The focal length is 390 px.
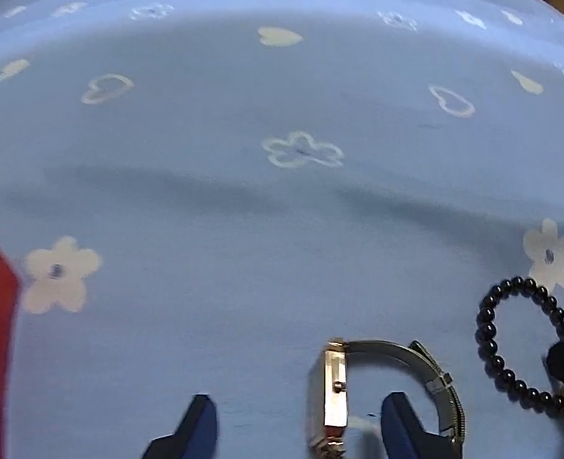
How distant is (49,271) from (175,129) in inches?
3.20

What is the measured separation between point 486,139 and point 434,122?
0.029 meters

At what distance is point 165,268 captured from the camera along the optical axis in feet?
0.395

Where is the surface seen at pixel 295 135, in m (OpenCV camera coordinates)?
(0.005, -0.041, 0.163)

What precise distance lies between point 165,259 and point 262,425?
0.062 meters

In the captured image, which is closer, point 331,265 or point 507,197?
point 331,265

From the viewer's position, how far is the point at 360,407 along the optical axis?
0.310 ft

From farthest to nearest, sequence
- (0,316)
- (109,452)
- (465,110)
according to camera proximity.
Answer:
(465,110) → (0,316) → (109,452)

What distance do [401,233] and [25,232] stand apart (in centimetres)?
14.4

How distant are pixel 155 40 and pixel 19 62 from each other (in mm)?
126

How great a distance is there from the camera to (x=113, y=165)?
0.498 feet

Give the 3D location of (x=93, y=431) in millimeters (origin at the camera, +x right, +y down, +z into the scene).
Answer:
(-53, 53, 87)

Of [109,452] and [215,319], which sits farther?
[215,319]

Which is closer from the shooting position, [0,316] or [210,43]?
[0,316]

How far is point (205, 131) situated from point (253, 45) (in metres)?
0.092

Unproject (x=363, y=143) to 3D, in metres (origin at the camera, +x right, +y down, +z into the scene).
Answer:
(0.034, -0.038, 0.162)

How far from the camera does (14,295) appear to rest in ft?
0.374

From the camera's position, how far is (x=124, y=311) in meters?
0.111

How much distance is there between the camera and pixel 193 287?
0.381ft

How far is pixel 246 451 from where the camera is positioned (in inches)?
3.38

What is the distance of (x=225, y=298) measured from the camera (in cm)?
11.4

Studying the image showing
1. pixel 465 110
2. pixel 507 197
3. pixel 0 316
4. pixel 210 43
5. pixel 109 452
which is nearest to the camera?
pixel 109 452

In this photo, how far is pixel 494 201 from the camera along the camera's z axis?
5.70 inches
